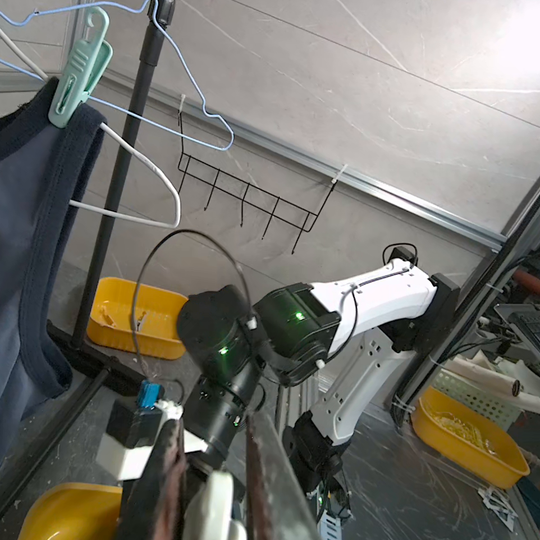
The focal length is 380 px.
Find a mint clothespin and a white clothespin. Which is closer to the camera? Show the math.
Mint clothespin: at (80, 73), depth ~ 23.2 cm
White clothespin: at (212, 525), depth ~ 6.6 cm
Compare the depths: 6.6 < 23.2
Closer: white clothespin
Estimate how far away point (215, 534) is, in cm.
6.5
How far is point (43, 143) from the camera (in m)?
0.256
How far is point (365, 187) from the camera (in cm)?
79.7
